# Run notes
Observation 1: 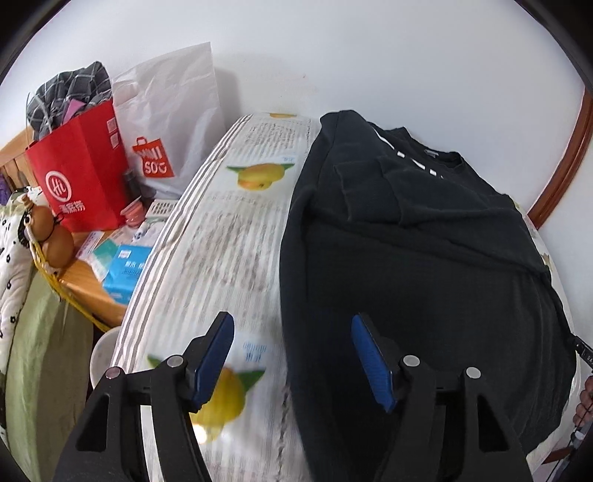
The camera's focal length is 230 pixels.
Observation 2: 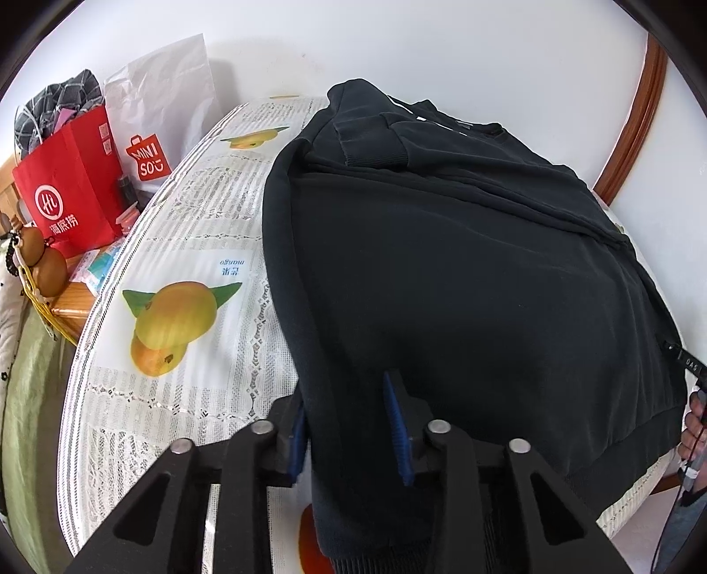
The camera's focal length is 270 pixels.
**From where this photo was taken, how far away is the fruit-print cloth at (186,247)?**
16.4 cm.

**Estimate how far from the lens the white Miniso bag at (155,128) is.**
29.0 cm.

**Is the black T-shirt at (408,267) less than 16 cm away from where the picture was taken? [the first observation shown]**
No.

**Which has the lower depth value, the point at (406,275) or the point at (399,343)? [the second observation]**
The point at (399,343).

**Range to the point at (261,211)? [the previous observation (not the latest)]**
23.1 cm.

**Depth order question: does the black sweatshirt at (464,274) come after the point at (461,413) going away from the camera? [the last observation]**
Yes.

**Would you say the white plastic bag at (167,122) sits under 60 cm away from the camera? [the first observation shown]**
Yes.

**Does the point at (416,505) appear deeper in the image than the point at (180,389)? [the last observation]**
No.

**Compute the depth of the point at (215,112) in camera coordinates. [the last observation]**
36.5 cm.

